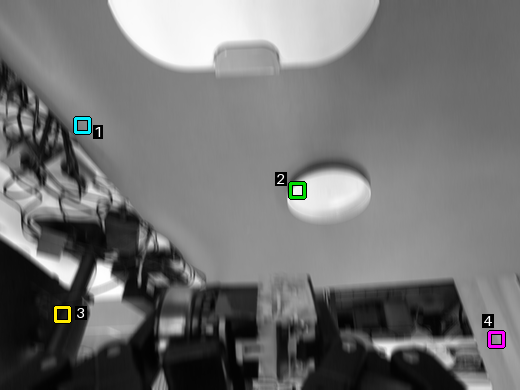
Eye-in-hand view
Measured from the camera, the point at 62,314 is 792 millimetres away.
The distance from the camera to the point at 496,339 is 1723 millimetres.
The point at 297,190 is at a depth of 692 millimetres.
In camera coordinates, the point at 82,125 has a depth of 577 millimetres.
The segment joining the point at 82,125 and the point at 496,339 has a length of 2197 millimetres.
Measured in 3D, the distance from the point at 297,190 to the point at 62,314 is 672 millimetres.
